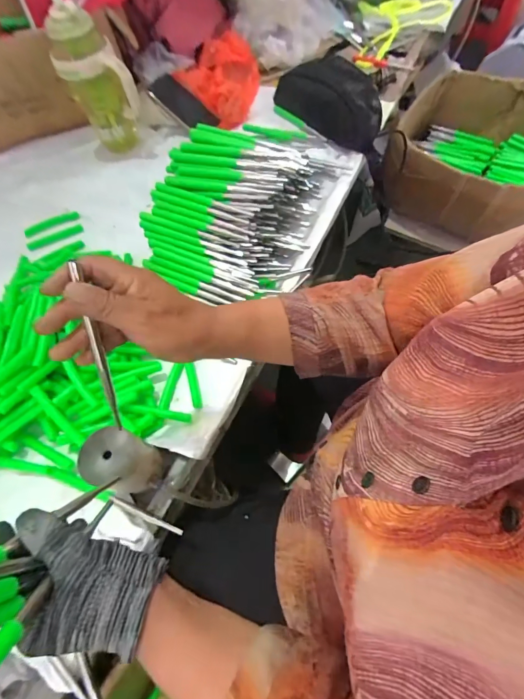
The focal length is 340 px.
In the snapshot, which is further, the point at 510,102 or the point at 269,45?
the point at 510,102

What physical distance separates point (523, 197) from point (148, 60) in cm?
86.8

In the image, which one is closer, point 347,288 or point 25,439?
point 347,288

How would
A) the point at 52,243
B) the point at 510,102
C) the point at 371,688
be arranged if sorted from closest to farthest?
the point at 371,688 < the point at 52,243 < the point at 510,102

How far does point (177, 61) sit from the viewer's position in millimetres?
734

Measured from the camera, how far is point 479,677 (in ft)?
0.497

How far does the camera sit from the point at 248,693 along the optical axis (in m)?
0.245

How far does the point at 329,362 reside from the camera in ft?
1.188

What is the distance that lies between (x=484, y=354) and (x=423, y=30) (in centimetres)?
108.0

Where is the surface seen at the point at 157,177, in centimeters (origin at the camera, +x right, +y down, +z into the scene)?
(-21.9, -36.3, 69.9)

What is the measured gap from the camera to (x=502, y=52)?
53.43 inches

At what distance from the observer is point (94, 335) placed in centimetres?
29.1

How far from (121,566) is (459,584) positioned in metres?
0.222

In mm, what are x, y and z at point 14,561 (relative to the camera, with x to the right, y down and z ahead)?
(-169, 144, 240)

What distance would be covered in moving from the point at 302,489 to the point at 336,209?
473mm

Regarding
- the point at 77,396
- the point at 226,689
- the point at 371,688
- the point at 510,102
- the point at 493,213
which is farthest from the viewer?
the point at 510,102

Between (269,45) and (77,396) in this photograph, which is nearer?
(77,396)

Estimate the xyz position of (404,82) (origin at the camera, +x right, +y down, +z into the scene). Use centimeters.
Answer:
(33.4, -62.7, 77.7)

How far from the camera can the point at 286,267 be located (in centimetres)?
58.0

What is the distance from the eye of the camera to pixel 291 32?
2.609ft

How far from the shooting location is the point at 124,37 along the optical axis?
68.3 cm

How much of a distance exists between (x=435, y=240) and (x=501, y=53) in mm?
1163

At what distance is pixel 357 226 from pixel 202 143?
787 mm
